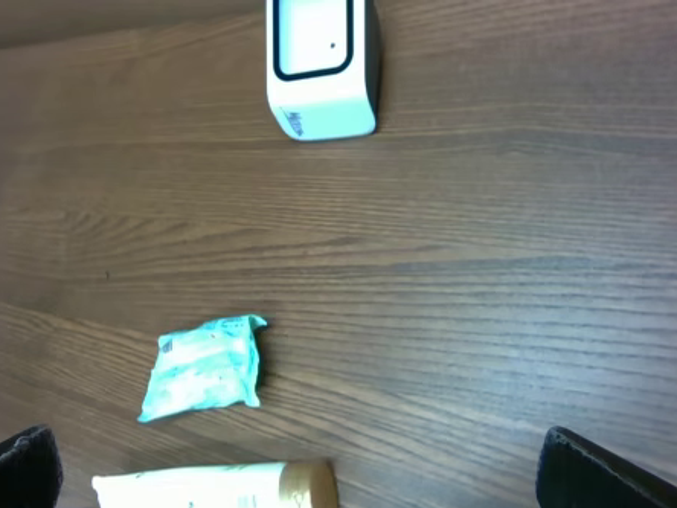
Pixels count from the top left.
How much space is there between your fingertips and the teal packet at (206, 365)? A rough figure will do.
13 inches
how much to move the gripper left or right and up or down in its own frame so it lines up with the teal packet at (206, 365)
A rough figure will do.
3 inches left; 7 inches down
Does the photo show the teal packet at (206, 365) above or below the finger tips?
above
